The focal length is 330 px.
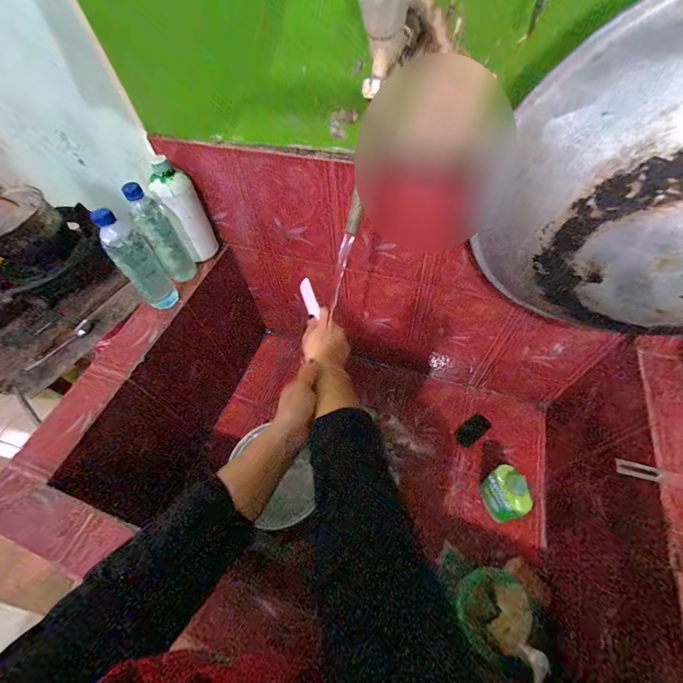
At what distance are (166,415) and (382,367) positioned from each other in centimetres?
57.8

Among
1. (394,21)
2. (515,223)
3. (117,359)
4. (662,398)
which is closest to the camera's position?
(394,21)

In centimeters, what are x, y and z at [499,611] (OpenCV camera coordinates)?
(31.5, 53.9, 65.5)

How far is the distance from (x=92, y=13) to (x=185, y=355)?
24.02 inches

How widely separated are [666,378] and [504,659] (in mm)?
581

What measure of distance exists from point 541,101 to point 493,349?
22.72 inches

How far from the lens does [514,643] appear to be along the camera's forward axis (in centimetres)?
60.2

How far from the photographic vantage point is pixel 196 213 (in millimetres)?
744

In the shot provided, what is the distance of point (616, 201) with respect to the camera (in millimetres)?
340

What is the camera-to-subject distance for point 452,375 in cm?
93.9

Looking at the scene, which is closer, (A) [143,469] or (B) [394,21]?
(B) [394,21]

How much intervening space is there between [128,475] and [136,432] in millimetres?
99

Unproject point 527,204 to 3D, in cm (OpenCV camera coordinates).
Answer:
(23.6, -17.3, 41.5)

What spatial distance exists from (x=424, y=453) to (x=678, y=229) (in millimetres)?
754

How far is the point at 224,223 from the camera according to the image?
80.3 centimetres

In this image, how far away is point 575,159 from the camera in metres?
0.349

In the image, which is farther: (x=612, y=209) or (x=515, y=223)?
(x=515, y=223)

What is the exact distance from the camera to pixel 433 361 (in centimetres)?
94.4

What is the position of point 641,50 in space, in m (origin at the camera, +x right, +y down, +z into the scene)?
(0.268, -0.260, 0.293)

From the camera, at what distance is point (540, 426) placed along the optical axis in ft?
2.882

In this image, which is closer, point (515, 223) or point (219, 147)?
point (515, 223)

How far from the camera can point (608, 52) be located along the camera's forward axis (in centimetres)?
31.1

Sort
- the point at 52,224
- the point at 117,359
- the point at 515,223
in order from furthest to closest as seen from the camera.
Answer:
the point at 52,224 → the point at 117,359 → the point at 515,223
